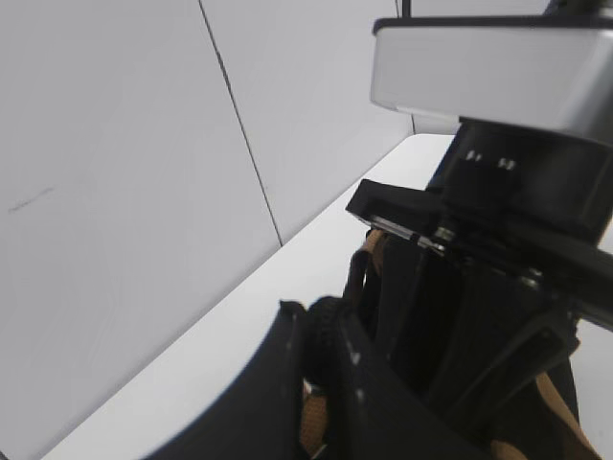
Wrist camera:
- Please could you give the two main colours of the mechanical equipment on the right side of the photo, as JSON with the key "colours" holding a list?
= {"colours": ["black", "white"]}
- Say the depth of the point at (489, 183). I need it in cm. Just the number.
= 14.6
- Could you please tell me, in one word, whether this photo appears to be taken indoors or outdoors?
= Indoors
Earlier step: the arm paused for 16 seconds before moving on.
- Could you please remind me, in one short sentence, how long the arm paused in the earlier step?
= The arm paused for 16 seconds.
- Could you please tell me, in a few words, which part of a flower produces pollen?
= The anther of the stamen
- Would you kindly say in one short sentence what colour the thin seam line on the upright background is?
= The thin seam line is dark.
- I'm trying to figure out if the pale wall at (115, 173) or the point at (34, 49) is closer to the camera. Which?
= point at (34, 49)
